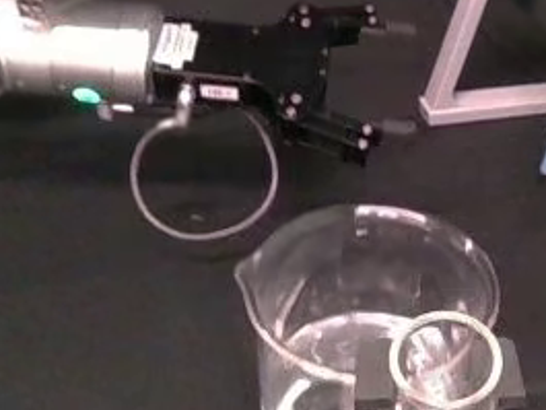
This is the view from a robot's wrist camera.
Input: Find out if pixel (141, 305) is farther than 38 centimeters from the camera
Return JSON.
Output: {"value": true}
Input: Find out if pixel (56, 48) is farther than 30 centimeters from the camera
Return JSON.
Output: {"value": true}
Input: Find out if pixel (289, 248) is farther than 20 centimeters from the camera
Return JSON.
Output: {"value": true}
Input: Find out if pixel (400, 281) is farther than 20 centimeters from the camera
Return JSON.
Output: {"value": true}
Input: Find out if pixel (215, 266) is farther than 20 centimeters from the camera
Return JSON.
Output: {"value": true}
